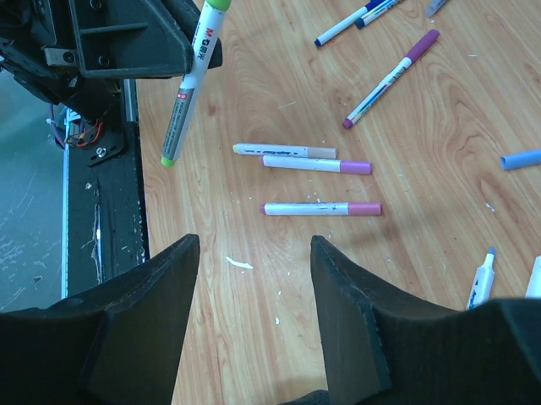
- You're trying to reach the pink cap at x=356, y=168. Move left or right?
(A) right
(B) left
- (A)
- How far must the arm move sideways so the gripper is aligned with the white marker at x=292, y=151?
(A) 3.3cm left
(B) 3.3cm right
- (B)
- How far in front of the end effector tip, along its axis, is the pink cap at x=356, y=168?
(A) 32.2cm
(B) 15.8cm
- (B)
- Is the white marker at x=292, y=151 beyond where the jaws end up after a 40cm advance along their pointing direction?
(A) Yes
(B) No
- (B)
